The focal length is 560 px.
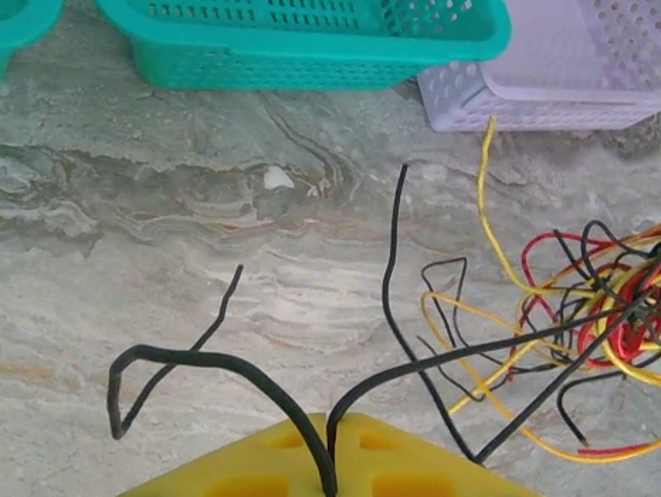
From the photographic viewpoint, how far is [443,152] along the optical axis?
0.45m

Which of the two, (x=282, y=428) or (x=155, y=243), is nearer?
(x=282, y=428)

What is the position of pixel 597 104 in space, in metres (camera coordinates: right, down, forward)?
(0.216, -0.116, 0.448)

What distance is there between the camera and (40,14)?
0.797 feet

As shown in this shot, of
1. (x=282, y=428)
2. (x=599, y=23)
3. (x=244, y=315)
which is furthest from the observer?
(x=599, y=23)

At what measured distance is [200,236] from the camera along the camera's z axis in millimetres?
353

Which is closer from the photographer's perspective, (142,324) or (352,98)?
(142,324)

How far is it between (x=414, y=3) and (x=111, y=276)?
30.0 cm

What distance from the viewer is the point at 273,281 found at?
363 mm

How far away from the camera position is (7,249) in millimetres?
306

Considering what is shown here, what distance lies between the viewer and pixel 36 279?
1.010 feet

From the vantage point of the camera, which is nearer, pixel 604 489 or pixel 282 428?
pixel 282 428

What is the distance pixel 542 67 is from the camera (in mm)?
532

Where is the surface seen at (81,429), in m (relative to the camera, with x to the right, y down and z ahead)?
(-0.134, 0.097, 0.296)

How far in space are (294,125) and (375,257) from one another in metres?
0.11

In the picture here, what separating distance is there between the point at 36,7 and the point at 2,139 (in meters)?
0.11

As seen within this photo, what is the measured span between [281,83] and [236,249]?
0.12 meters

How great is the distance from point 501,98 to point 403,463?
0.37 meters

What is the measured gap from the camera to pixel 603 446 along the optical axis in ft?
1.42

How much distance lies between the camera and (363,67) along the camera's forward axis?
14.53 inches

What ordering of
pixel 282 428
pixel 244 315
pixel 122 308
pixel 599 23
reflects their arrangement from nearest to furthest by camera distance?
pixel 282 428 < pixel 122 308 < pixel 244 315 < pixel 599 23

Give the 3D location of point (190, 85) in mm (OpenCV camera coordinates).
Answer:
(-93, -109, 368)

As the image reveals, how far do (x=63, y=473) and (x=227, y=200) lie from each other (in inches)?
7.21
